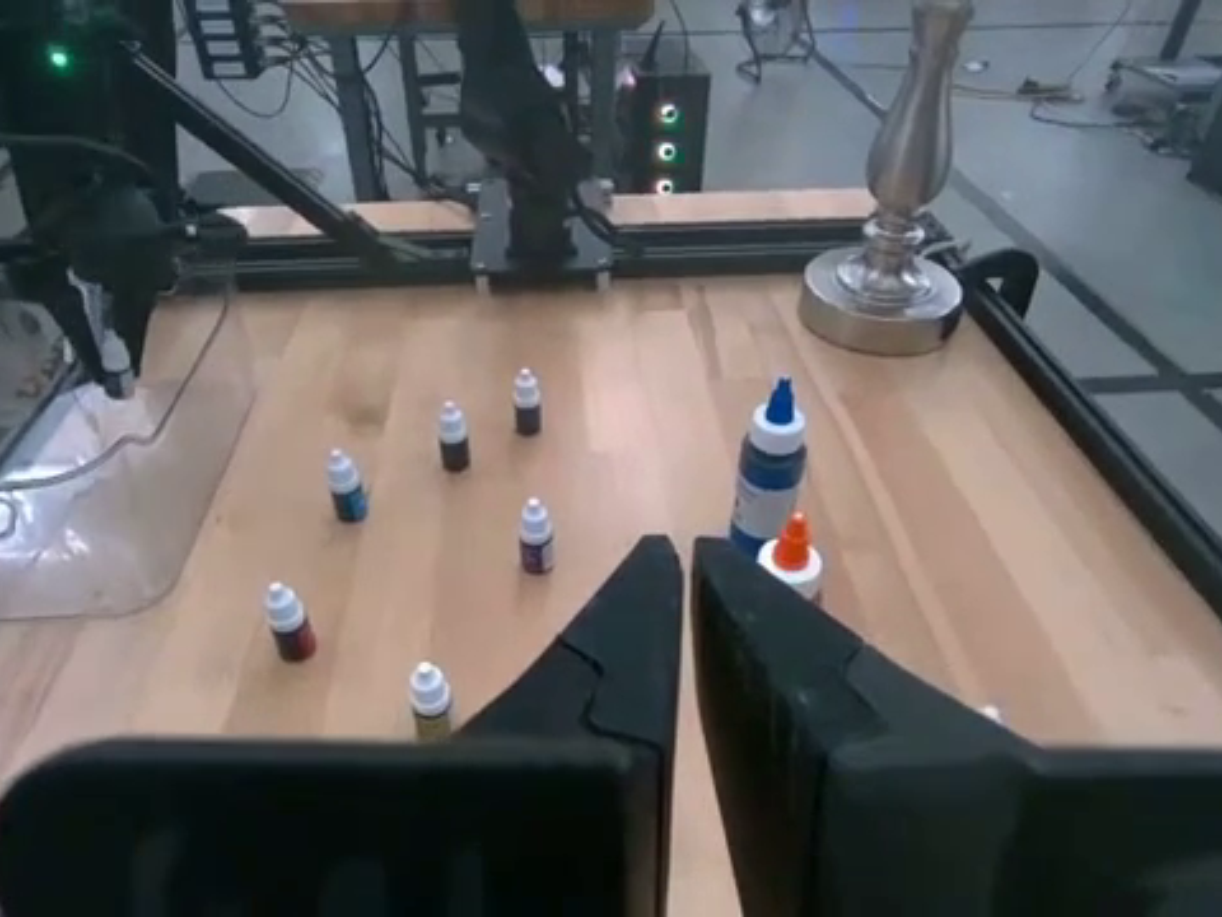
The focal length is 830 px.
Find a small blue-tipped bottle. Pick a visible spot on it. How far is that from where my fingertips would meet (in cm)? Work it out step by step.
Where the fingertips would meet: at (683, 595), depth: about 10.9 cm
Small blue-tipped bottle: at (775, 441), depth: about 43.0 cm
Ahead = object depth - fingertip depth = 43.0 - 10.9 = 32.1 cm
Right of the fingertips: about 7.9 cm
Down from the fingertips: about -2.5 cm
Total distance = sqrt(ahead^2 + right^2 + down^2) = sqrt(32.1^2 + 7.9^2 + (-2.5)^2) = 33.2 cm
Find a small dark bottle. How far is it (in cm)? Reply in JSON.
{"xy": [454, 421], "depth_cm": 53.1}
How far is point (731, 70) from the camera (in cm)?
411.9
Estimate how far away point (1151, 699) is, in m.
0.409
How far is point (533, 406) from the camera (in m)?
0.563
